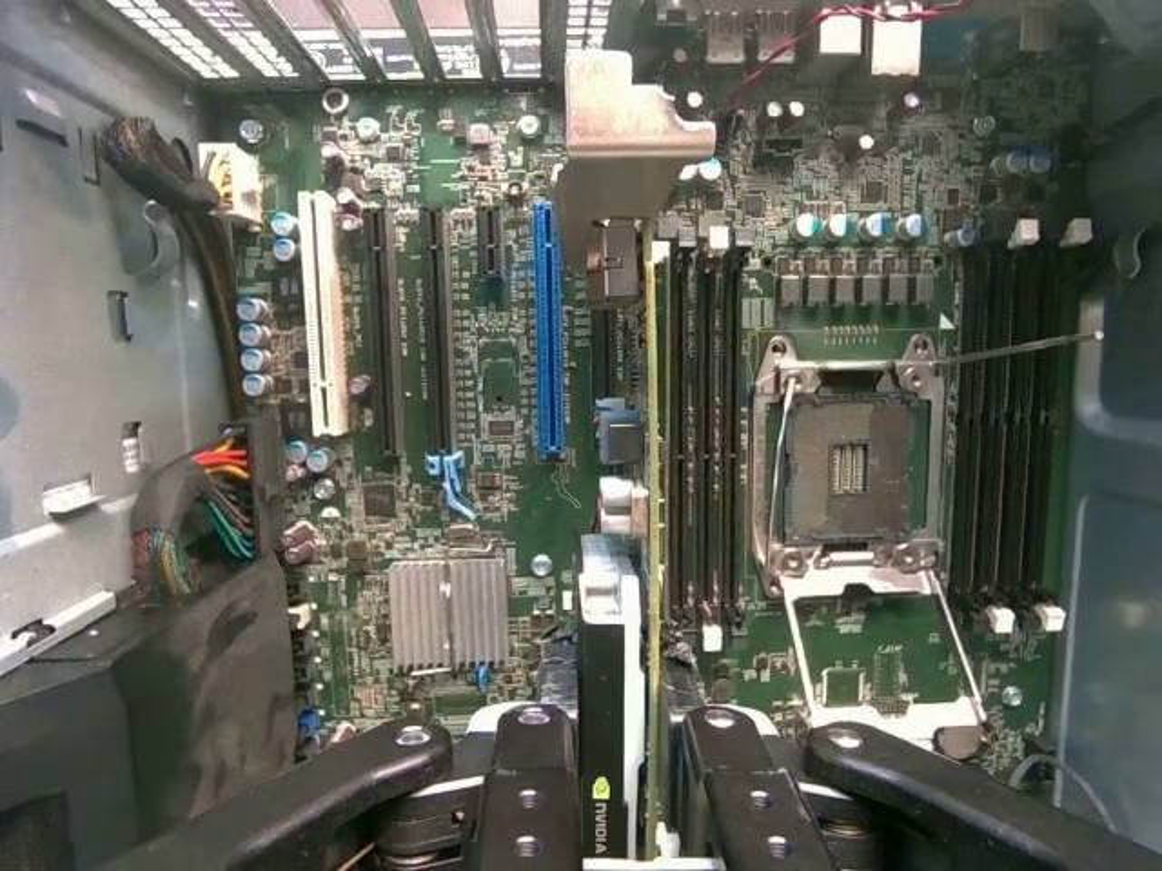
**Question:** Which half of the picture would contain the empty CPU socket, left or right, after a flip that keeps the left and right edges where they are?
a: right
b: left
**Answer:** a

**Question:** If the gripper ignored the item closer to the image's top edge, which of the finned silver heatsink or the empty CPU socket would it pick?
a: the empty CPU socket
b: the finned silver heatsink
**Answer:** b

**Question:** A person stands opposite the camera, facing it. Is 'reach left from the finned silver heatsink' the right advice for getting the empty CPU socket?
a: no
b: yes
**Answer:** b

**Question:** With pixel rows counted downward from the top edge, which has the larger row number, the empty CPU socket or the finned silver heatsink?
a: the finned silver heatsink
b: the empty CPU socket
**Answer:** a

